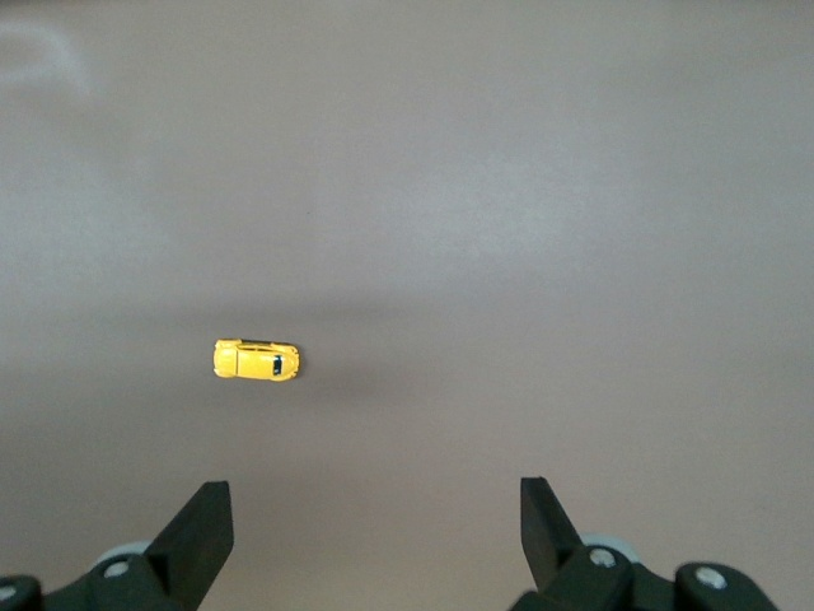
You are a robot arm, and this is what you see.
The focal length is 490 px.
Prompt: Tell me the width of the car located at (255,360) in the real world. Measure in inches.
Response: 1.8 in wide.

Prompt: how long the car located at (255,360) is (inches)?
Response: 4.2 in.

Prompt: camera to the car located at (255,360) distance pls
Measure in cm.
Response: Roughly 59.5 cm.

